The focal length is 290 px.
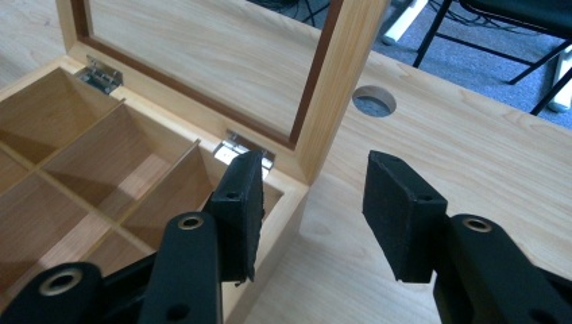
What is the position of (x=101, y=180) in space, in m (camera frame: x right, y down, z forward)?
(-0.143, 0.014, 0.227)

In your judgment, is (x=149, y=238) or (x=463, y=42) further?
(x=463, y=42)

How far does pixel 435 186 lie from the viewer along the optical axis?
27.2 cm

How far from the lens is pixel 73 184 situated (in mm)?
205

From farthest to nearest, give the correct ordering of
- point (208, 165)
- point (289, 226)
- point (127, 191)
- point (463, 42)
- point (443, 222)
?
point (463, 42) > point (127, 191) > point (208, 165) > point (289, 226) > point (443, 222)

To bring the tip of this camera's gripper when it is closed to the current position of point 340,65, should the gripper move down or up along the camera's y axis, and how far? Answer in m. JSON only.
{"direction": "up", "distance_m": 0.054}

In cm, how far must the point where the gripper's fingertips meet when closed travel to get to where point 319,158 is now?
6.2

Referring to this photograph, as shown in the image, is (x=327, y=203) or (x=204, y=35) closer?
(x=327, y=203)

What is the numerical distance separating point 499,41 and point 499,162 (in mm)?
1604

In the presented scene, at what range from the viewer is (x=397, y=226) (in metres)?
0.079

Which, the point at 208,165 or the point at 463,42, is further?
the point at 463,42

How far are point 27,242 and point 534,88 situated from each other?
5.633 ft

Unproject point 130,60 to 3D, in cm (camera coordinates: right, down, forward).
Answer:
(-11.4, -7.5, 21.4)

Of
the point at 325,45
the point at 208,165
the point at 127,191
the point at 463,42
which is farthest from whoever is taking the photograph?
the point at 463,42

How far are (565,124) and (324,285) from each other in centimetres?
146.0

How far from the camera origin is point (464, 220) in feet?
0.224

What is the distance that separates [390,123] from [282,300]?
208mm

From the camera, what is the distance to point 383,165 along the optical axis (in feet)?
0.297

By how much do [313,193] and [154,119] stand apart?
0.466 feet

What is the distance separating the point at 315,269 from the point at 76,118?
0.244 meters

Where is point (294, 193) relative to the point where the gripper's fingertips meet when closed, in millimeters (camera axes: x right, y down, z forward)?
(-3, 13, 65)

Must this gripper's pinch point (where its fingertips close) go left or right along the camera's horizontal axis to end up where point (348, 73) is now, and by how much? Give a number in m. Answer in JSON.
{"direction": "right", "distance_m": 0.022}

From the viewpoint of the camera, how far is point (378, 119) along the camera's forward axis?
31.5cm

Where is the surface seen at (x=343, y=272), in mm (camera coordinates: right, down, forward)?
(44, 85, 225)

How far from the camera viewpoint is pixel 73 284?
0.052 m

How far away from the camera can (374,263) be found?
230 mm

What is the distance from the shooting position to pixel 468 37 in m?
1.489
